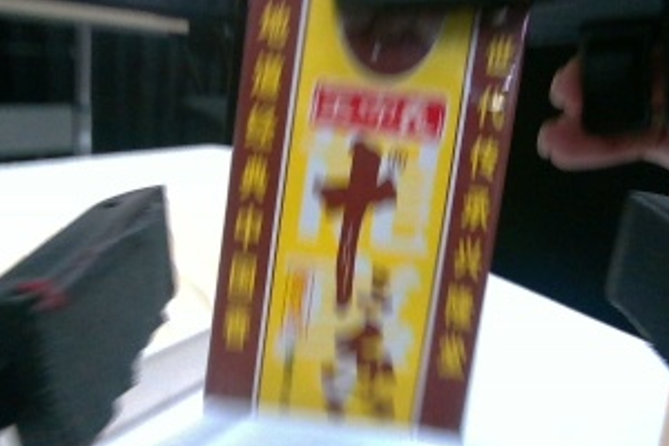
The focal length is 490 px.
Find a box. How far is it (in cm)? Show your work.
Pixel: (377, 92)
Endpoints: (233, 162), (499, 193)
Span in pixels = √((499 − 233)² + (193 − 162)²) = 268 px
Real span ≈ 5.1 cm
Distance from the camera = focal length × real span / span in pixels = 490 × 5.1 / 268 = 9.3 cm
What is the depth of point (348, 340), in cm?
9.5
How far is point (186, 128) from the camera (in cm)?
258.5
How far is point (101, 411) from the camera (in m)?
0.08
